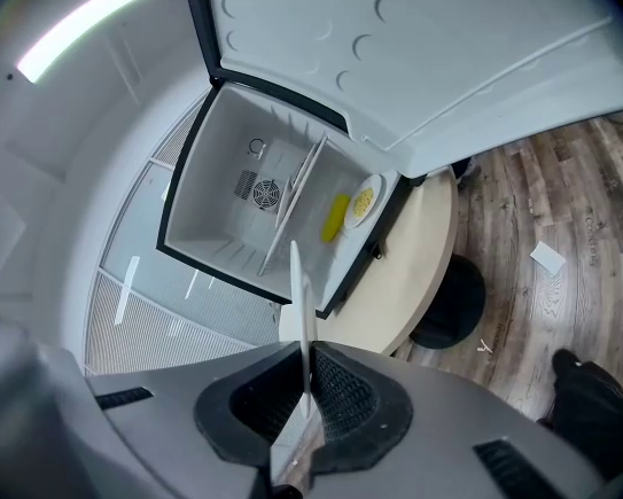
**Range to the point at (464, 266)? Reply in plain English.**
Looks like 760 millimeters.

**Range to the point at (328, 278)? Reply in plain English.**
Looks like 442 millimeters.

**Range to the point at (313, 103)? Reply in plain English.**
Looks like 239 millimeters.

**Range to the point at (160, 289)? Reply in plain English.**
Looks like 1114 millimeters.

